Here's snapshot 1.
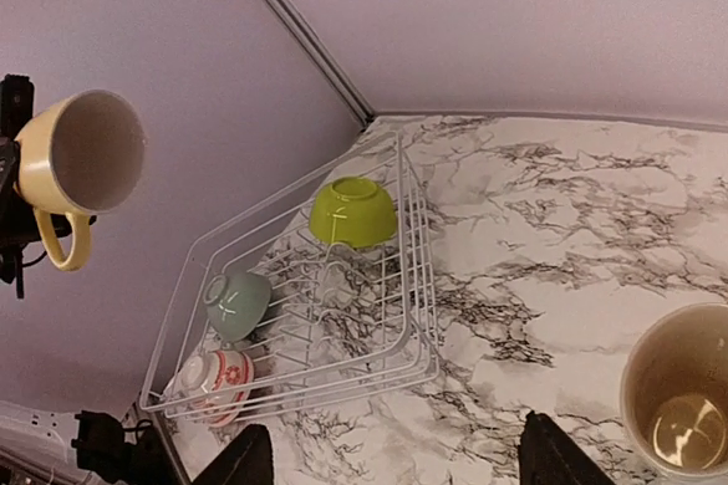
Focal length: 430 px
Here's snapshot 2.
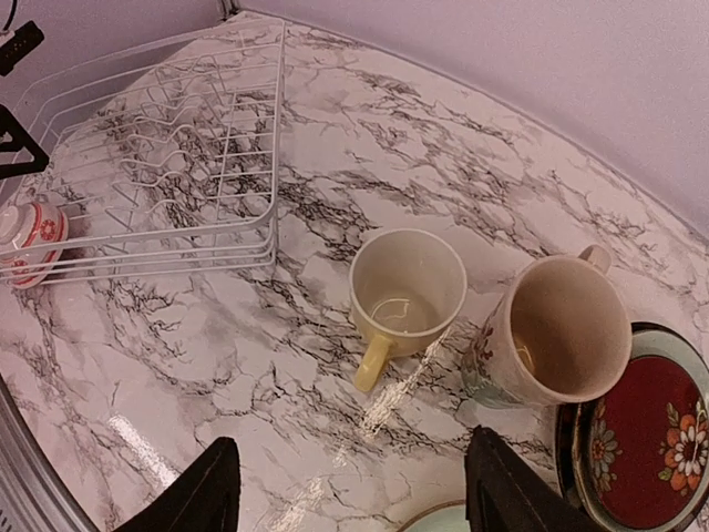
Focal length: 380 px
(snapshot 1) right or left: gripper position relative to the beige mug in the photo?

right

